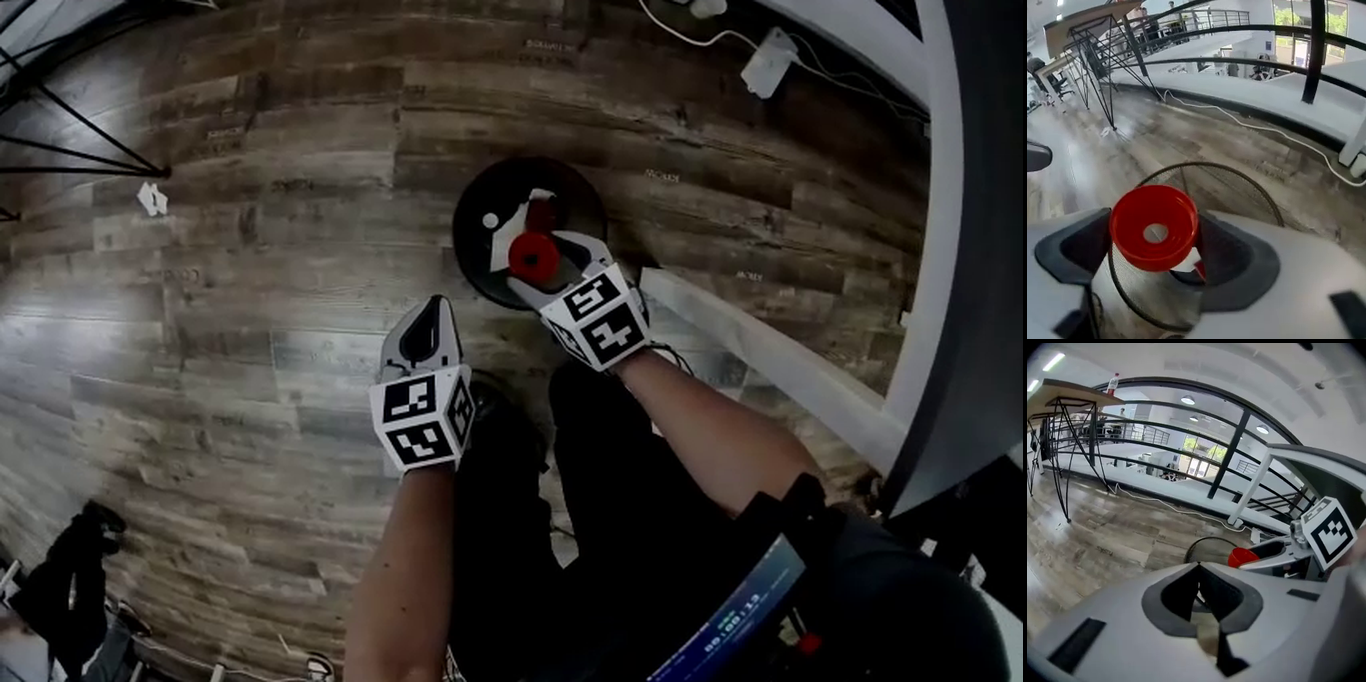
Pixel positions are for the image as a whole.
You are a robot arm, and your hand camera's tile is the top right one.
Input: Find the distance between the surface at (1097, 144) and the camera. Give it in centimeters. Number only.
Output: 71.9
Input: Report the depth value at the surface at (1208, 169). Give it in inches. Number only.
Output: 22.1
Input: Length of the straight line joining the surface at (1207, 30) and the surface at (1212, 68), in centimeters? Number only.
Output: 543.3
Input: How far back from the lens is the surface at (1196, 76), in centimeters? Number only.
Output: 98.2
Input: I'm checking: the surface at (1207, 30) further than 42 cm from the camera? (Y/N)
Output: Y
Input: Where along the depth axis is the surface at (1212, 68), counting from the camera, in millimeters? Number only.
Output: 4833
